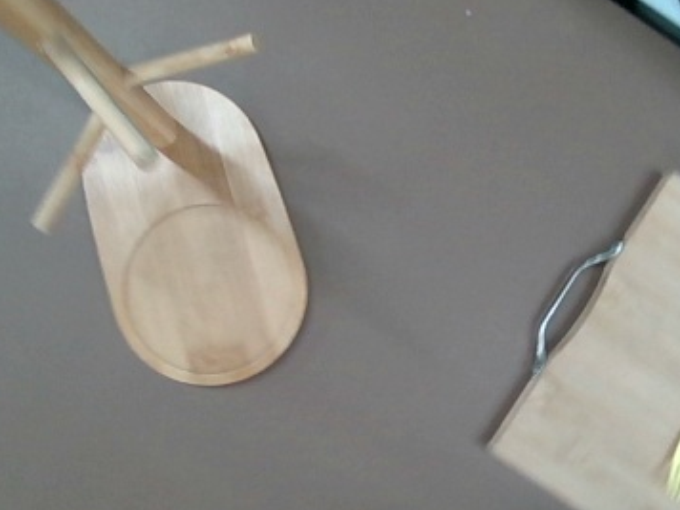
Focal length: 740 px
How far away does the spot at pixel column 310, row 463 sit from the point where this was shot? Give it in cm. Its depth is about 52.8 centimeters.
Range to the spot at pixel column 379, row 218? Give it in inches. Looks like 21.1 inches.
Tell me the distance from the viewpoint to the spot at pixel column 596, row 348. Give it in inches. About 20.3 inches.
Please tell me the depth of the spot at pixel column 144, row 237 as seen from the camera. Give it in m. Maybe 0.525 meters.
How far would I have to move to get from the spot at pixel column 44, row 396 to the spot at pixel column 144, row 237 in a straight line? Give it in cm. roughly 13.5 centimeters
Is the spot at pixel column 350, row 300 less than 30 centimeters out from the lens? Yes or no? No
